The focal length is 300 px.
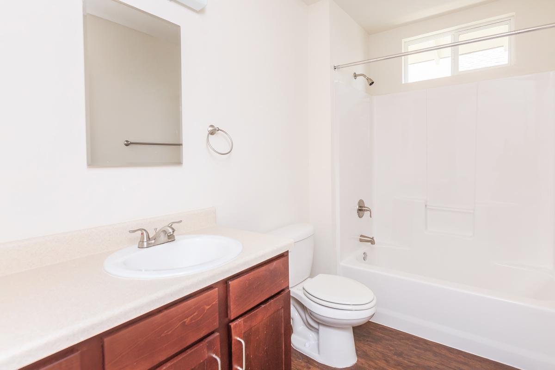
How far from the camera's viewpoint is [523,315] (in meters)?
1.68

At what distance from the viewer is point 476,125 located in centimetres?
251

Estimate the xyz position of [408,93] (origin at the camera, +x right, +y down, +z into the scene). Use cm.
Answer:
(120, -84, 279)

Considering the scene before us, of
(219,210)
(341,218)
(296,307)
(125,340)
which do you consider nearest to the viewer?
(125,340)

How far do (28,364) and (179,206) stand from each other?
0.92m

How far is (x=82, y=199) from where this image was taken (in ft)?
3.66

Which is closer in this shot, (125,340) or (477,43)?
(125,340)

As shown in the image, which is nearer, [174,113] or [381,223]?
[174,113]

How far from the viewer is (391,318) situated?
2.15m

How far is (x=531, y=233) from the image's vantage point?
2320mm

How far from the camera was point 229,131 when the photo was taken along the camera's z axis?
1698mm

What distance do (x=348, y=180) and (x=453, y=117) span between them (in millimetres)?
1067

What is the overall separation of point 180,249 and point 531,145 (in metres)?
2.62

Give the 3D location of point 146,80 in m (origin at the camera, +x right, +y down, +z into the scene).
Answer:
(-0.57, -0.46, 1.33)

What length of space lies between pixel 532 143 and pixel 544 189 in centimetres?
36

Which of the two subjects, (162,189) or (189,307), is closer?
(189,307)

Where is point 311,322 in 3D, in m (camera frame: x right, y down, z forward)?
(0.21, 0.88, 1.95)

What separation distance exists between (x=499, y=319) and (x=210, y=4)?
7.77ft

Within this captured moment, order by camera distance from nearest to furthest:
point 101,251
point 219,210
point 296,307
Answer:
point 101,251 → point 219,210 → point 296,307

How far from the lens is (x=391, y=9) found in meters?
2.55

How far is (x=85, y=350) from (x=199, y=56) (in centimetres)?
132

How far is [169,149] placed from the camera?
1.40 m

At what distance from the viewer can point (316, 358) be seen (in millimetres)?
1856
